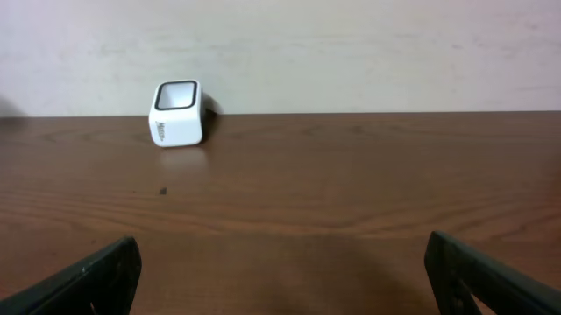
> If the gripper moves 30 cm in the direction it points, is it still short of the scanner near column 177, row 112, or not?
Yes.
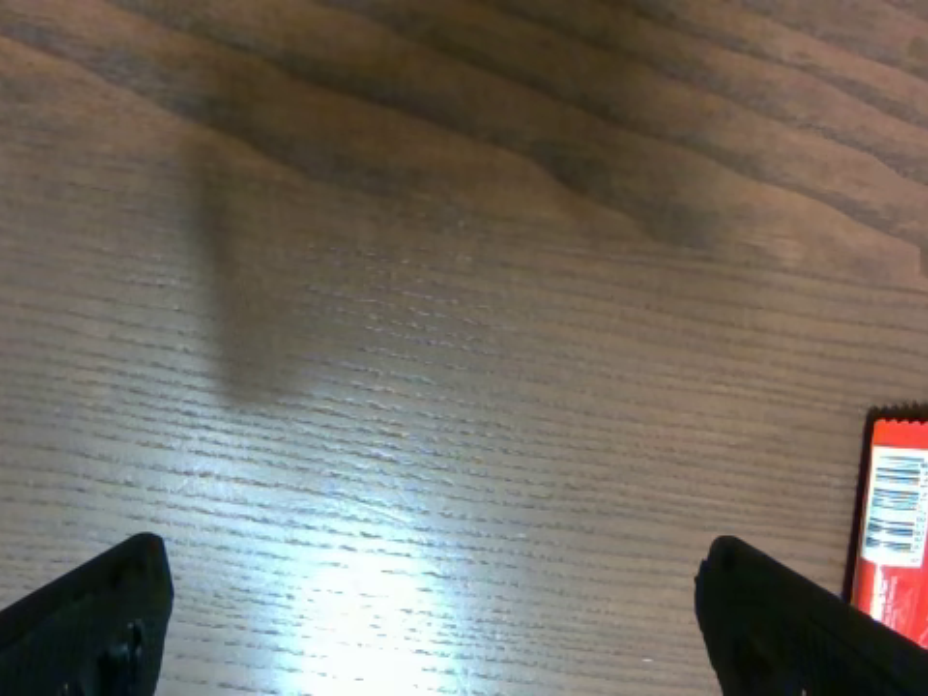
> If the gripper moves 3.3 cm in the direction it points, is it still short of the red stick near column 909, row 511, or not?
Yes.
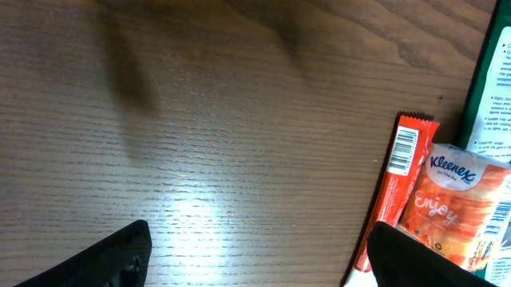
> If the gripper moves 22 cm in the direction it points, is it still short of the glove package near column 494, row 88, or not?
No.
